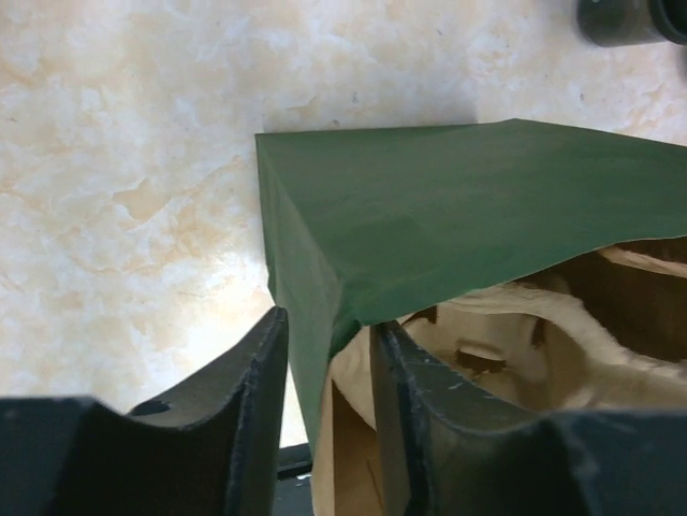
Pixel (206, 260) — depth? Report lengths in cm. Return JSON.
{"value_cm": 37.9}
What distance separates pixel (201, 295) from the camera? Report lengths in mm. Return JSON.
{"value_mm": 384}
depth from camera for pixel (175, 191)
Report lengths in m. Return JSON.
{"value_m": 0.360}
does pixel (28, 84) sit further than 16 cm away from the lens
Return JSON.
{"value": true}
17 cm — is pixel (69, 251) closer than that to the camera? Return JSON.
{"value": false}
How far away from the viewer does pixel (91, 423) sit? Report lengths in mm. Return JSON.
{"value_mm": 33}
